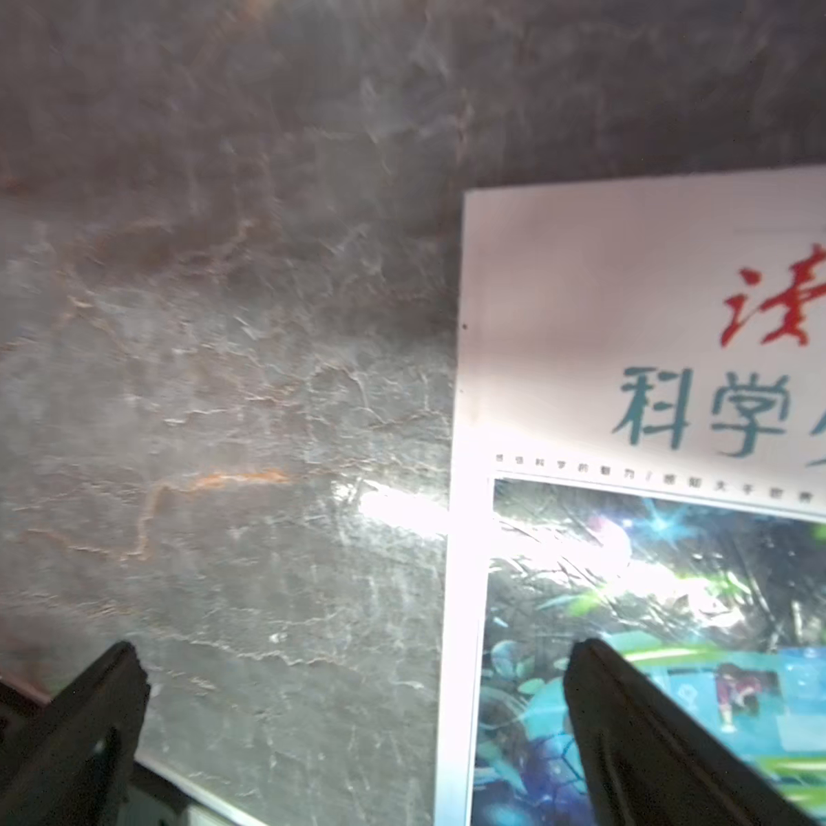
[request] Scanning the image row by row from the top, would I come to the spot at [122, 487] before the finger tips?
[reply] Yes.
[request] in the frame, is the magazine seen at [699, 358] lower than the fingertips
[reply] No.
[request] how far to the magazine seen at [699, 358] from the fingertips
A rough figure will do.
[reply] 5 in.
